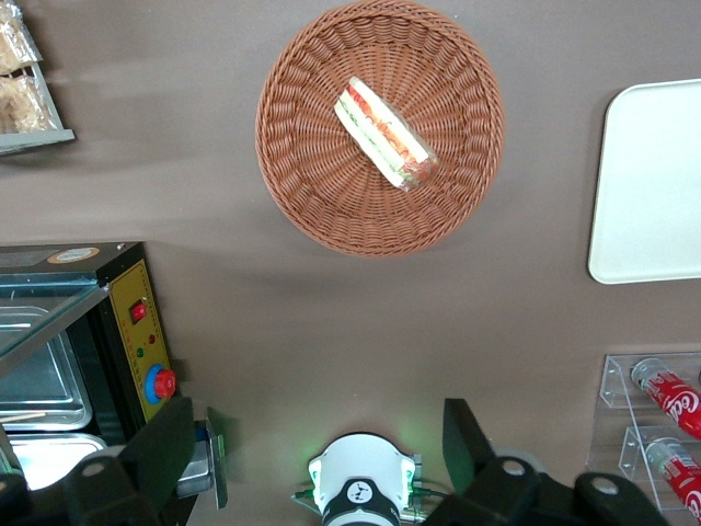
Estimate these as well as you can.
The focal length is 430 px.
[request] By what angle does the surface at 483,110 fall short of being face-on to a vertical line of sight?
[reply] 64°
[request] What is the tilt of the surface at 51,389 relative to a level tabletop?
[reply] 3°
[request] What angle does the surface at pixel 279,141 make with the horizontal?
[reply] 58°
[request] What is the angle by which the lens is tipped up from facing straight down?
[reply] 21°
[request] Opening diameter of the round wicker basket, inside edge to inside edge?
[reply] 0.273 meters
